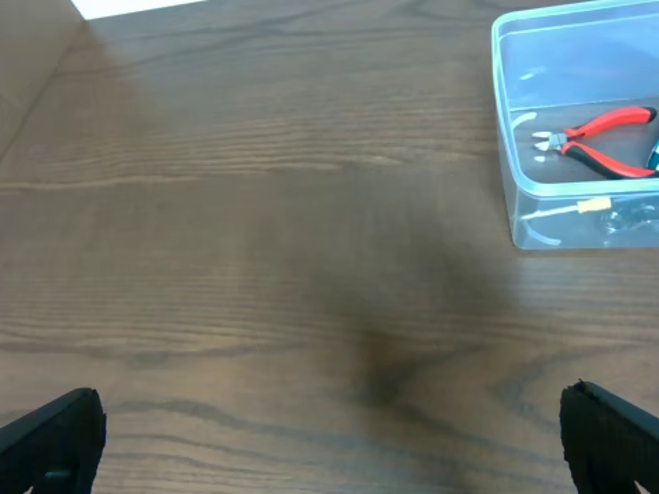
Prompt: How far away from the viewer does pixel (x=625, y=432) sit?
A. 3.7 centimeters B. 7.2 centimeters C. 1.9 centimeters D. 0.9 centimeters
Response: B

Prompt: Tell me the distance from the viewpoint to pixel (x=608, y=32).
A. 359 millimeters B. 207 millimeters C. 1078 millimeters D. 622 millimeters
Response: A

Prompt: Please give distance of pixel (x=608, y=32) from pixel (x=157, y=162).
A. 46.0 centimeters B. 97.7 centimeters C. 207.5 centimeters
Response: A

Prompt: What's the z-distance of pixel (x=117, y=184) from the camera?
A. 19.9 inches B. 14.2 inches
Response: A

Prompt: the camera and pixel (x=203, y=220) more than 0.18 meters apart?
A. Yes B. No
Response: A

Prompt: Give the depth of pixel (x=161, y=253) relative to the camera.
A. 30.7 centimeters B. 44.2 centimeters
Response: B

